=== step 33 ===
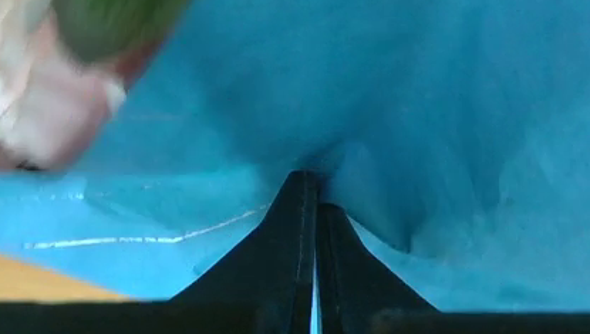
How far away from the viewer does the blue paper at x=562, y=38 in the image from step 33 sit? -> The range from the camera to the blue paper at x=562, y=38 in the image from step 33 is 13.3 centimeters.
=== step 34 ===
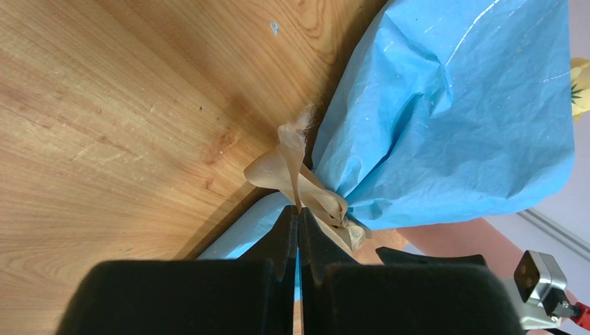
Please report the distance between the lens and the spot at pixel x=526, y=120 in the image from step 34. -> Along the camera's viewing axis, the spot at pixel x=526, y=120 in the image from step 34 is 21.1 centimeters out.
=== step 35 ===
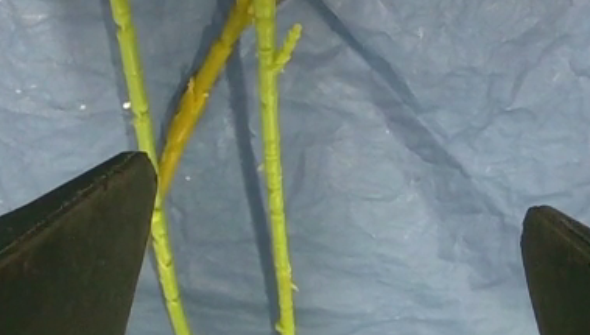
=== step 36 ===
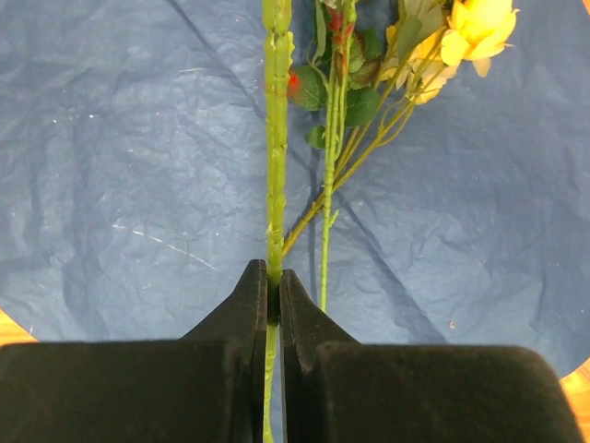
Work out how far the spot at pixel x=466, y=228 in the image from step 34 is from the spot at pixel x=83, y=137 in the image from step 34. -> The real-world distance between the spot at pixel x=466, y=228 in the image from step 34 and the spot at pixel x=83, y=137 in the image from step 34 is approximately 54.8 centimeters.
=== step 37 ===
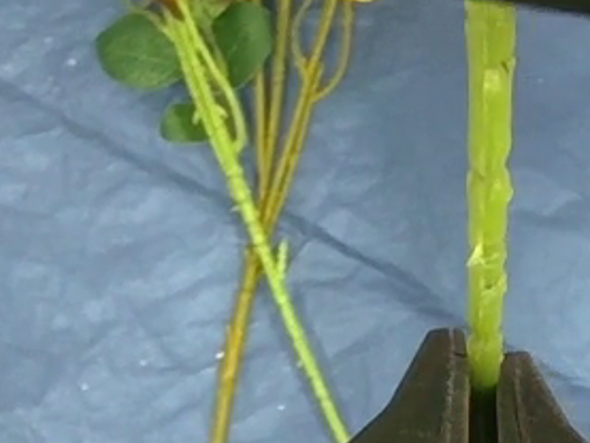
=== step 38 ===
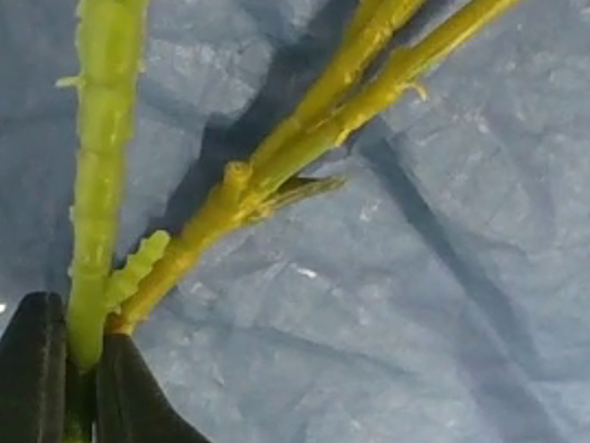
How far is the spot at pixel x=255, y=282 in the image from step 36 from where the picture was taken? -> The camera sees the spot at pixel x=255, y=282 in the image from step 36 at a depth of 12.1 centimeters.
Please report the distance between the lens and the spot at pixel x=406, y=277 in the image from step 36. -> Looking through the camera, the spot at pixel x=406, y=277 in the image from step 36 is about 36.0 centimeters away.
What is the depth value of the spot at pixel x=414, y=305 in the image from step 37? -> Relative to the camera, the spot at pixel x=414, y=305 in the image from step 37 sits at a depth of 38.7 centimeters.
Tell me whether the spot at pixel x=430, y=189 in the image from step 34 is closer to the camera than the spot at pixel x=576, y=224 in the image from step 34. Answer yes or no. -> yes
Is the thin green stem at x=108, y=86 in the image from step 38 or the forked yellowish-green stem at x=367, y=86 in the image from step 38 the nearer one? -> Measured from the camera, the closer of the thin green stem at x=108, y=86 in the image from step 38 and the forked yellowish-green stem at x=367, y=86 in the image from step 38 is the thin green stem.
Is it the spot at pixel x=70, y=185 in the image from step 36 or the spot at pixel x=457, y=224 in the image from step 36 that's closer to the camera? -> When the spot at pixel x=70, y=185 in the image from step 36 and the spot at pixel x=457, y=224 in the image from step 36 are compared by distance to the camera, the closer is the spot at pixel x=70, y=185 in the image from step 36.
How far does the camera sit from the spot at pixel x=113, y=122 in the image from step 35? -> Looking through the camera, the spot at pixel x=113, y=122 in the image from step 35 is about 20.6 centimeters away.
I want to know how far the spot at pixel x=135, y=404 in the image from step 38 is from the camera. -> The camera depth at the spot at pixel x=135, y=404 in the image from step 38 is 10.5 centimeters.
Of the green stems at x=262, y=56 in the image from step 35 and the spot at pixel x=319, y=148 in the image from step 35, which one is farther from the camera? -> Comparing the spot at pixel x=319, y=148 in the image from step 35 with the green stems at x=262, y=56 in the image from step 35, the object at greater depth is the spot at pixel x=319, y=148 in the image from step 35.
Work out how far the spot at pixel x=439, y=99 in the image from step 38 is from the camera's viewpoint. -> The camera is separated from the spot at pixel x=439, y=99 in the image from step 38 by 13.6 centimeters.
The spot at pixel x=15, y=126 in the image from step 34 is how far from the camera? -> The spot at pixel x=15, y=126 in the image from step 34 lies at roughly 12.2 centimeters from the camera.
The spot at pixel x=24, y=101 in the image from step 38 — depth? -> From the lens, the spot at pixel x=24, y=101 in the image from step 38 is about 12.6 centimeters away.
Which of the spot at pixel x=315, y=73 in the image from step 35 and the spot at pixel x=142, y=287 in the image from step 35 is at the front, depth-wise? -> Comparing the spot at pixel x=315, y=73 in the image from step 35 with the spot at pixel x=142, y=287 in the image from step 35, the nearer to the camera is the spot at pixel x=315, y=73 in the image from step 35.
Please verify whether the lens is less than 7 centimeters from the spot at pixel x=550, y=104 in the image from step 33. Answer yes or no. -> no
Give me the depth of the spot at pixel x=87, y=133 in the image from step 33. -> The spot at pixel x=87, y=133 in the image from step 33 sits 13.9 centimeters from the camera.
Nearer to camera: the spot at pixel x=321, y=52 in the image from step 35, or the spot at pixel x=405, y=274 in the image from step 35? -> Comparing how far the spot at pixel x=321, y=52 in the image from step 35 and the spot at pixel x=405, y=274 in the image from step 35 are from the camera, the nearer is the spot at pixel x=321, y=52 in the image from step 35.
